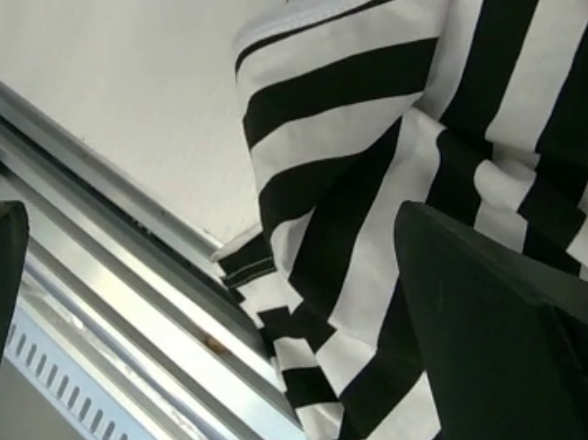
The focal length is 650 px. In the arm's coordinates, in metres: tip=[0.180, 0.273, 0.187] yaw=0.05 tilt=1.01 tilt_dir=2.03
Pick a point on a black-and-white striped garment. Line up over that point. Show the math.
Black-and-white striped garment: pixel (496, 81)
Where the gripper would land: (376, 187)
Gap right in the image ≈ 0.040 m
Gap up in the image ≈ 0.039 m
Image right, in the arm's axes = (cos(yaw), sin(yaw)) = (cos(0.05), sin(0.05)) = (0.999, 0.050)
Image up, in the arm's axes = (-sin(yaw), cos(yaw)) = (-0.050, 0.999)
Move = gap right × image right + gap up × image up = 0.040 × (0.999, 0.050) + 0.039 × (-0.050, 0.999) = (0.038, 0.041) m
Goal = tip + move = (0.180, 0.273) + (0.038, 0.041) = (0.218, 0.314) m
Length of the move = √(0.038² + 0.041²) = 0.056 m
Lined up already (within 0.02 m)? 0.056 ≥ 0.02, so no
